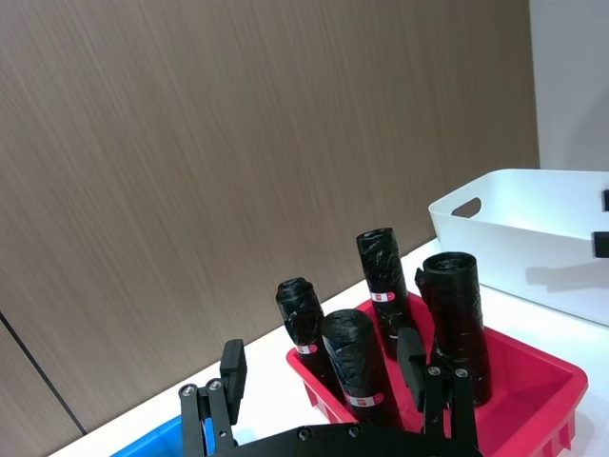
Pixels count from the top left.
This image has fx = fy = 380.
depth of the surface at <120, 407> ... 52.4 cm
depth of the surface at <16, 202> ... 43.6 cm
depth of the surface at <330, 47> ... 57.6 cm
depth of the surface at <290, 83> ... 55.9 cm
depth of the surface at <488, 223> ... 49.1 cm
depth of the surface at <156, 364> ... 53.8 cm
